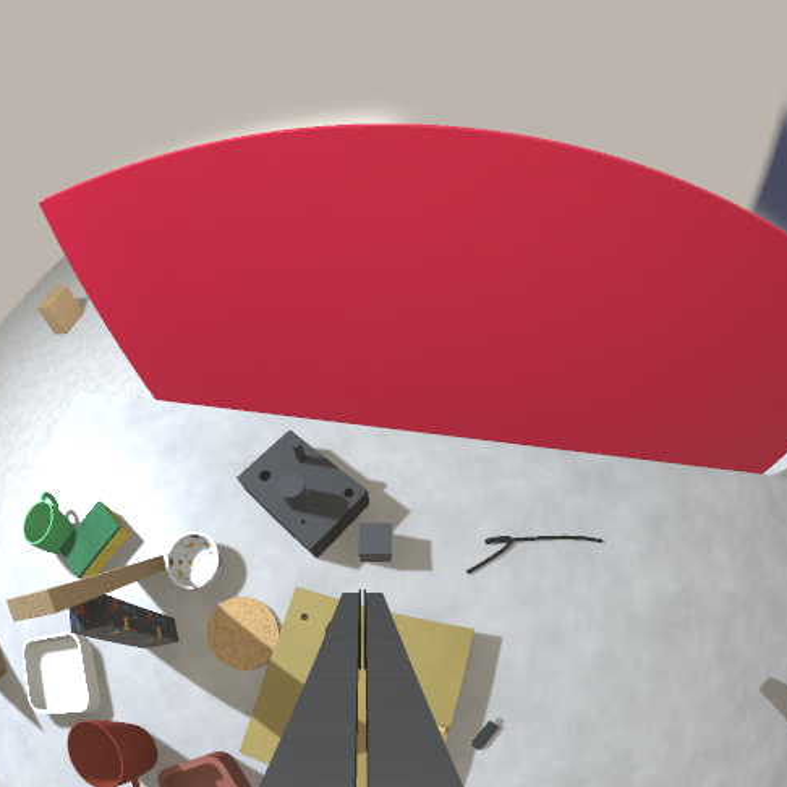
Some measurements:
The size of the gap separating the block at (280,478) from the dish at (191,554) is 8 cm.
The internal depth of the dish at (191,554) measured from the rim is 2 cm.
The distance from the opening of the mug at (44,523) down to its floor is 6 cm.
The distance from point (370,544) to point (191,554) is 23 cm.
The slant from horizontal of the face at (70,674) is 0 deg.
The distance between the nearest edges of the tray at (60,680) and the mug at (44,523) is 13 cm.
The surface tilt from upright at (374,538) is 90 deg.
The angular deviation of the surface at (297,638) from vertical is 90 deg.
